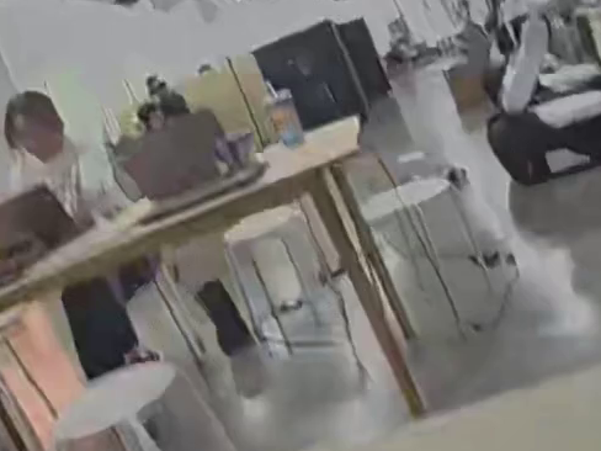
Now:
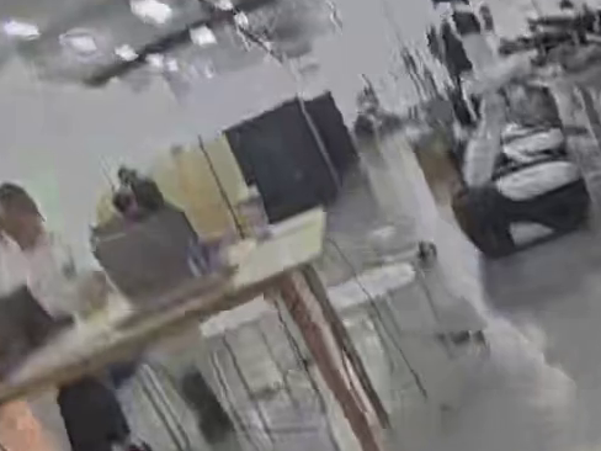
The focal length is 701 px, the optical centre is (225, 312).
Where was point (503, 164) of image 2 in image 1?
[540, 92]
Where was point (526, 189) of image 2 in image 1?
[563, 117]
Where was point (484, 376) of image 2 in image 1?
[514, 299]
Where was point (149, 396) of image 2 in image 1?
[167, 303]
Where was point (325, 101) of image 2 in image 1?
[358, 27]
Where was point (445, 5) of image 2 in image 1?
out of view
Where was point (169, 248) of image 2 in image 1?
[195, 146]
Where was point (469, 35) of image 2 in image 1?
out of view
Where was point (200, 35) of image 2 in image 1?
out of view
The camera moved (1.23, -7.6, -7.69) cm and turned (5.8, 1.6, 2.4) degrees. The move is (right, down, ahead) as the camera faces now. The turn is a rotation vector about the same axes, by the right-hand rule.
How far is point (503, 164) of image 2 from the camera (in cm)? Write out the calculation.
Match in image 1: (540, 92)
Lens distortion: too large to triangulate
Estimated depth ≈ 369.0 cm
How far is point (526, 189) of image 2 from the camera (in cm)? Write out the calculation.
Match in image 1: (563, 117)
Lens distortion: too large to triangulate
Estimated depth ≈ 329.4 cm
